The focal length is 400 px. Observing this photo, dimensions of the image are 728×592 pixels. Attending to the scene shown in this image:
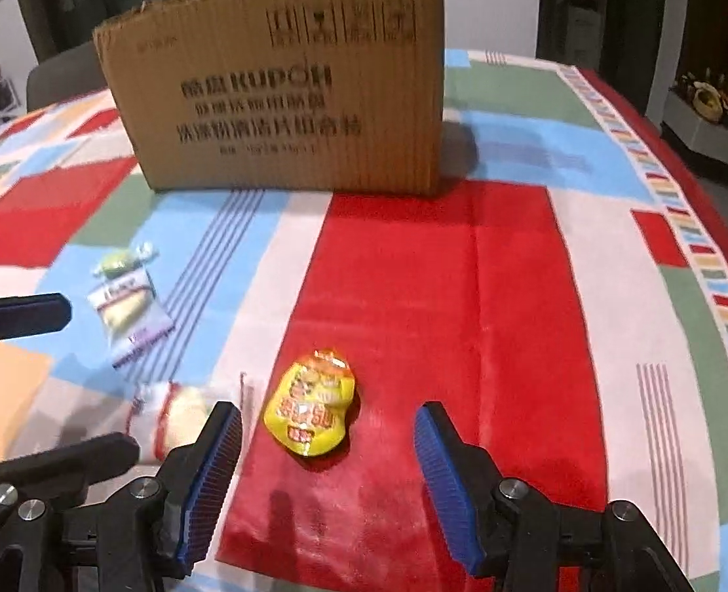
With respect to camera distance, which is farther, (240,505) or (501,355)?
(501,355)

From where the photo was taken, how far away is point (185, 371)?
0.615ft

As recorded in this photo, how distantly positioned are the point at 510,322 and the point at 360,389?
8.5 cm

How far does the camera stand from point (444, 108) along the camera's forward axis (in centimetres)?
38.0

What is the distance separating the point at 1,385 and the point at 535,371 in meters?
0.316

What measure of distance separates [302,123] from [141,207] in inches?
6.26

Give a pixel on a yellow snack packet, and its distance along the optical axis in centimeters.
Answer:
(312, 403), 15.7 centimeters

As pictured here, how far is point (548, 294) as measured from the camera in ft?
0.690

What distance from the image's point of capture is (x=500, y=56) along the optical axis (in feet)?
1.751

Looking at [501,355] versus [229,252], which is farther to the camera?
[229,252]

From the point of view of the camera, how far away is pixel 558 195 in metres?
0.272

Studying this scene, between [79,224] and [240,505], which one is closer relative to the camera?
[240,505]

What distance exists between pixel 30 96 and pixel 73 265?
92.8 cm

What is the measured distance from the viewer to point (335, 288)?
0.722ft

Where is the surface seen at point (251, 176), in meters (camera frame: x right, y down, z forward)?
(-0.081, -0.087, 0.277)

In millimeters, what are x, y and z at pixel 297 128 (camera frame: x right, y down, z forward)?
(-41, -107, 241)

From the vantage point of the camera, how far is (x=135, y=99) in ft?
0.754

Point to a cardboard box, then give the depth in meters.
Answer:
[282, 78], 0.213 meters

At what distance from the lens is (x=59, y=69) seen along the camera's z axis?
2.173ft
